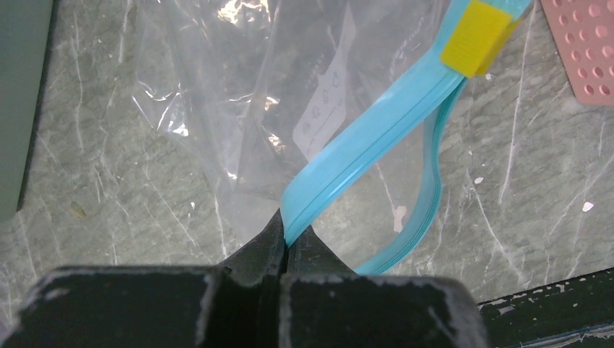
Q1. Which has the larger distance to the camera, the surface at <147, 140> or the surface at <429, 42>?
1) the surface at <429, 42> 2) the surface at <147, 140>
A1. 2)

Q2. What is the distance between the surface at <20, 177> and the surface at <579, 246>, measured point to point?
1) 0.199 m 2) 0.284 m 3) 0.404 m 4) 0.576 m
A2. 4)

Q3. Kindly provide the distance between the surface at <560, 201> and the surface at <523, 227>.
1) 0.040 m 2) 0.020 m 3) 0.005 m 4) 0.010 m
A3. 1)

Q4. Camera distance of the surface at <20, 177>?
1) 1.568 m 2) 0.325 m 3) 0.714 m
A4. 2)

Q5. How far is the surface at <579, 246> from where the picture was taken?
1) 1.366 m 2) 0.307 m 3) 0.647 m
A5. 2)

